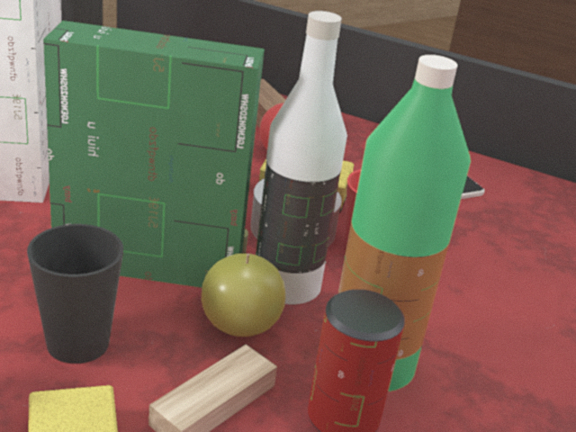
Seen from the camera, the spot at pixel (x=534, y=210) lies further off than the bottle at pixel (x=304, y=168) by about 32.6 cm.
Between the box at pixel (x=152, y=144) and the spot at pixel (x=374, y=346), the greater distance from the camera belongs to the box at pixel (x=152, y=144).
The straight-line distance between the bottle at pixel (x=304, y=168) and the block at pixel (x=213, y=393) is 22.7 cm.
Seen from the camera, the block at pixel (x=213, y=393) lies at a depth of 70.0 cm.
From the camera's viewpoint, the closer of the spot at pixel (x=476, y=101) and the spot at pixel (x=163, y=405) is the spot at pixel (x=163, y=405).
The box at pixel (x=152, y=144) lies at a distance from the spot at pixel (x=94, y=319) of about 17.7 cm.
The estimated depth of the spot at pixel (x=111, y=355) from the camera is 76.0 cm.
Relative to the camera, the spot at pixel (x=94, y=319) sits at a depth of 71.9 cm.
